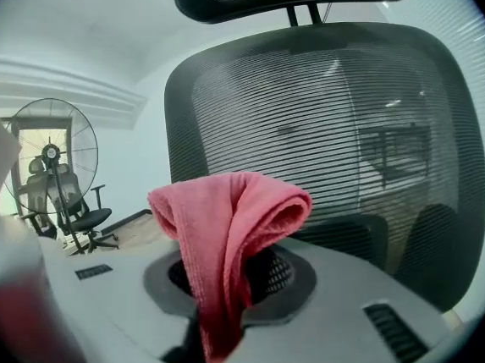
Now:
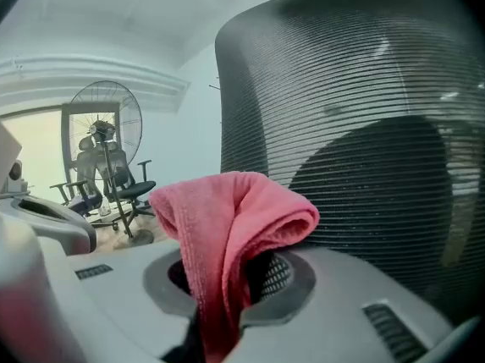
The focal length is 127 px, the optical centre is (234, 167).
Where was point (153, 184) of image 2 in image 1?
[109, 212]
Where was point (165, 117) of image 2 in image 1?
[120, 135]
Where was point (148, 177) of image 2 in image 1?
[102, 204]
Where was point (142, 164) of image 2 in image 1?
[96, 189]
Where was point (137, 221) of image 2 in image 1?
[97, 254]
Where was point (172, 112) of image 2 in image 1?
[127, 129]
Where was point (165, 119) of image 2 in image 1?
[119, 137]
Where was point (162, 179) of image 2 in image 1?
[118, 204]
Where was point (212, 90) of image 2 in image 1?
hidden
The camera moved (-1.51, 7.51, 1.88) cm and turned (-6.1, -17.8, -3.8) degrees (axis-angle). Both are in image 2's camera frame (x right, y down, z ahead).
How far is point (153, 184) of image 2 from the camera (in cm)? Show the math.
In image 1: (109, 212)
Lens distortion: too large to triangulate
Depth ≈ 143.4 cm
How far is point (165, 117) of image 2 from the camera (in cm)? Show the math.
In image 1: (120, 135)
Lens distortion: too large to triangulate
Depth ≈ 216.4 cm
